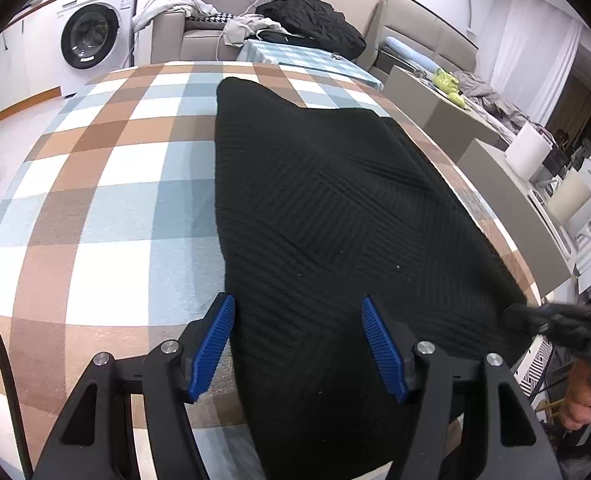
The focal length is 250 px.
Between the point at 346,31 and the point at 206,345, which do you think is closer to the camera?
the point at 206,345

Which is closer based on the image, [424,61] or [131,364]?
[131,364]

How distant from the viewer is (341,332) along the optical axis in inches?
5.17

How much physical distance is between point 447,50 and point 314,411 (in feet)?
12.845

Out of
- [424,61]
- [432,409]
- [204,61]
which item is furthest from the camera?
[424,61]

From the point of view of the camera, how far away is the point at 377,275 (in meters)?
0.163

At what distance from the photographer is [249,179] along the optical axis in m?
0.175

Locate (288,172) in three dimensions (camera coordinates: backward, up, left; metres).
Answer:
(-0.187, 0.052, 0.005)

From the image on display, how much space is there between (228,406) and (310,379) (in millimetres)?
50

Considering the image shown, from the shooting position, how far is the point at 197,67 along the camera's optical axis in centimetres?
40.6

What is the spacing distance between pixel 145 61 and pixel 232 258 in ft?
6.262

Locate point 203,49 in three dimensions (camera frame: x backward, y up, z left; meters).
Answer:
(-1.144, 1.184, 0.581)

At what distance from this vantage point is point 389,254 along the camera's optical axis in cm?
17.7

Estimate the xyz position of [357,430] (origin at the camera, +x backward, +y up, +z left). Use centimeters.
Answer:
(-10.4, -10.5, -3.4)

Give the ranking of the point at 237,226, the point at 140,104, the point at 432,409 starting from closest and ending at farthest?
the point at 432,409, the point at 237,226, the point at 140,104

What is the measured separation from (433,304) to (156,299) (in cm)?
19.0

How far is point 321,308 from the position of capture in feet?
0.451

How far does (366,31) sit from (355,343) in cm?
323.3

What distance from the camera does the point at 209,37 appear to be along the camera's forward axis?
1.091 m

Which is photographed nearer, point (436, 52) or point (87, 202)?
point (87, 202)

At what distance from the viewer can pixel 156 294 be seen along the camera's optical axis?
0.143 metres

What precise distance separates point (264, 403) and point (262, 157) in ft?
0.558

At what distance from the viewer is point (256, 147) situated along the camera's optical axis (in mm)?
195
